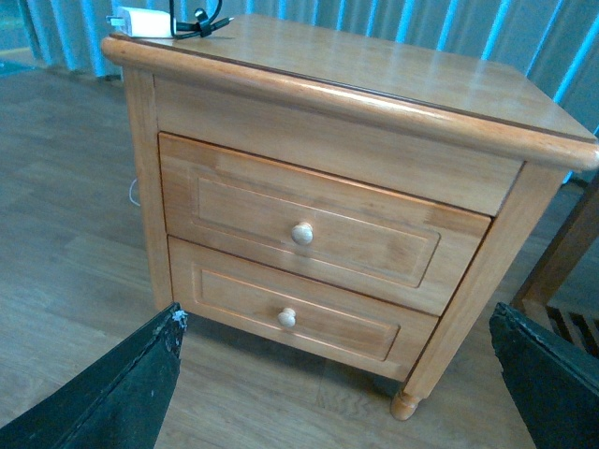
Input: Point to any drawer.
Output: (309, 221)
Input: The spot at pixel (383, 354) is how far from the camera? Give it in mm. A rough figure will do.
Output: 528 mm
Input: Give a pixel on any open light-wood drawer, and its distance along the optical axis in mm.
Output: Not in view
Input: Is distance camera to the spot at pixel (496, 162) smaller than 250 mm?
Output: No
